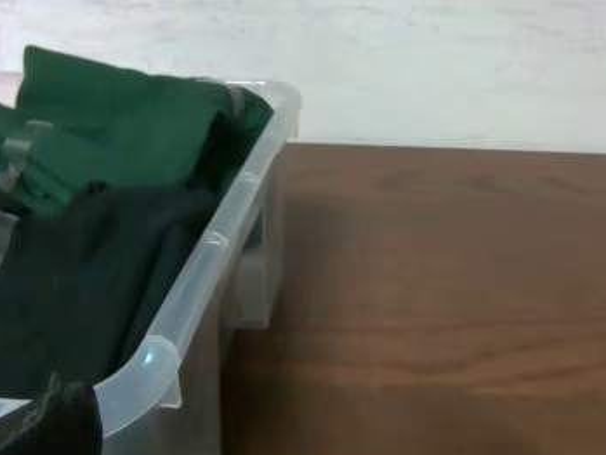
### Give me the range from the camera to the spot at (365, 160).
0.581 m

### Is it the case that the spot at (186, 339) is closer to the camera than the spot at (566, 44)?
Yes

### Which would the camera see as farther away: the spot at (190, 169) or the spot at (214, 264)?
The spot at (190, 169)

